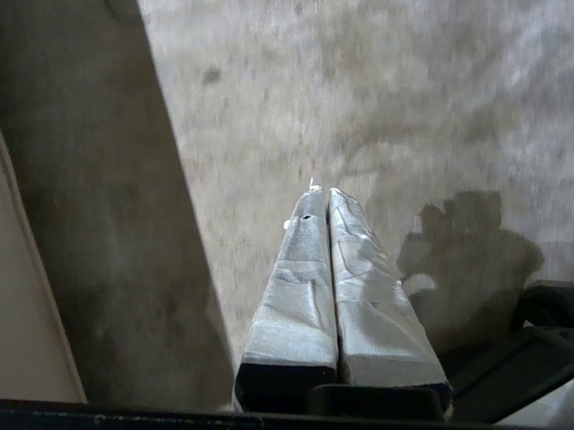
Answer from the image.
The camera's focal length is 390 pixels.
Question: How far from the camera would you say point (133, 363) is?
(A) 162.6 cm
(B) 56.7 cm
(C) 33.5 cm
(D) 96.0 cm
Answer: B

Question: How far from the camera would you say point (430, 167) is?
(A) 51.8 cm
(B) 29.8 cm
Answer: A

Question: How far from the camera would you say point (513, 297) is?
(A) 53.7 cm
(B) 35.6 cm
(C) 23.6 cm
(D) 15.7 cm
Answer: A

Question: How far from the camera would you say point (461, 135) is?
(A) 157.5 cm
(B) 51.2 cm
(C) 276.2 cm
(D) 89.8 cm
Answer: B

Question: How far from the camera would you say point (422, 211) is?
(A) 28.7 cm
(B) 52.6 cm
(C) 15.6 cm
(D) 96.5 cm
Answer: B

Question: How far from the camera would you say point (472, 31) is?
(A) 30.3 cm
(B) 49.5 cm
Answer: B

